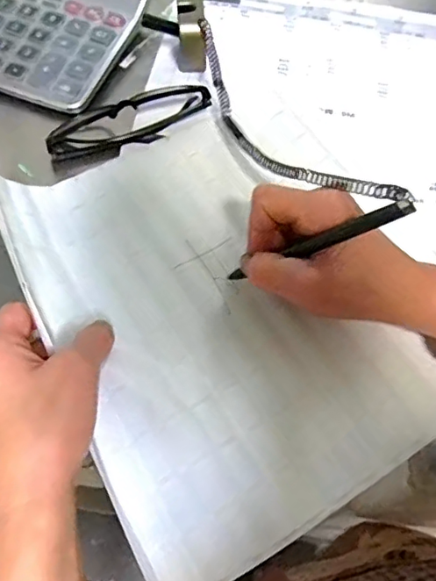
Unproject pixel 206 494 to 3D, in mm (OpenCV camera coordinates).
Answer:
(-6, 111, 301)

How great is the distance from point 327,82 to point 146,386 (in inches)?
12.30

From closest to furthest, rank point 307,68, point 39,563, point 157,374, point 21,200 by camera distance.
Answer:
point 39,563
point 157,374
point 21,200
point 307,68

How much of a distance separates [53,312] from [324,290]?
0.164m

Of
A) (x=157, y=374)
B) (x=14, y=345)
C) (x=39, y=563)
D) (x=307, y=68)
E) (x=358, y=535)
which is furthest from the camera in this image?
(x=358, y=535)

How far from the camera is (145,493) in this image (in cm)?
30.1

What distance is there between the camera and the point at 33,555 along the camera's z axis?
242mm

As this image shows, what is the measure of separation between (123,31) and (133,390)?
306 mm

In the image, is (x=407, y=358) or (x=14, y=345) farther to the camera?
(x=407, y=358)

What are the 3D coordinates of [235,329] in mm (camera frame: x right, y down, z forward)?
(11, 25, 356)

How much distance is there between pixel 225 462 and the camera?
0.307m

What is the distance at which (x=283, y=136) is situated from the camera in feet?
1.409

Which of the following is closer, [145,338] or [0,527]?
[0,527]

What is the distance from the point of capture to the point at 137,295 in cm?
35.6

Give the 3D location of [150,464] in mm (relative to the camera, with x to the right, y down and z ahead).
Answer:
(-38, 97, 305)

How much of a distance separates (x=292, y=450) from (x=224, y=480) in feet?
0.143

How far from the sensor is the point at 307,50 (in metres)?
0.484

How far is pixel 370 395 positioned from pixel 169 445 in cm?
12.6

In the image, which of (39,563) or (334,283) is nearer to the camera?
(39,563)

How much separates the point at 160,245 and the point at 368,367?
16.1 centimetres

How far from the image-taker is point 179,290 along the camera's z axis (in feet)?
1.190

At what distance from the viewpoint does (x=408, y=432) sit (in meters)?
0.330

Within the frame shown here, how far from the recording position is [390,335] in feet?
1.175
